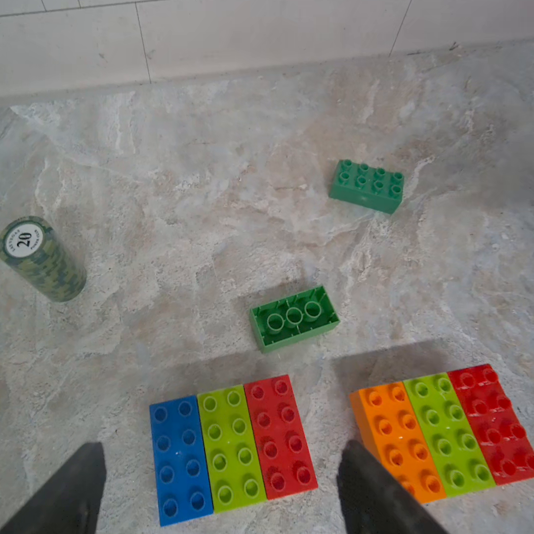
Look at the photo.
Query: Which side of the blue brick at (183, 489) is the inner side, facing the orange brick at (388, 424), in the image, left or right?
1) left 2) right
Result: 2
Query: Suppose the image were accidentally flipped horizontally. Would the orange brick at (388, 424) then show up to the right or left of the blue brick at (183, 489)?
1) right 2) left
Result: 2
